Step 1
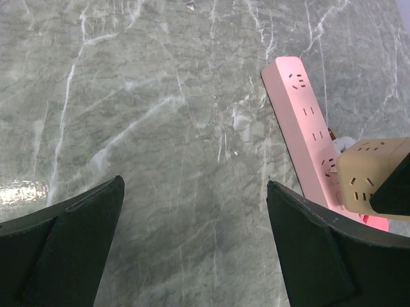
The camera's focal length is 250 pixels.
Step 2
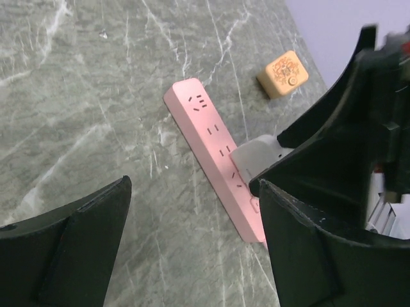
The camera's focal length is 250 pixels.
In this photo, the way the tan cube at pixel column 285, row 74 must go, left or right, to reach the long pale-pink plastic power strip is left.
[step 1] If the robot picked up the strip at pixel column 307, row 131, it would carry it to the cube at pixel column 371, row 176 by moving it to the right in the frame.
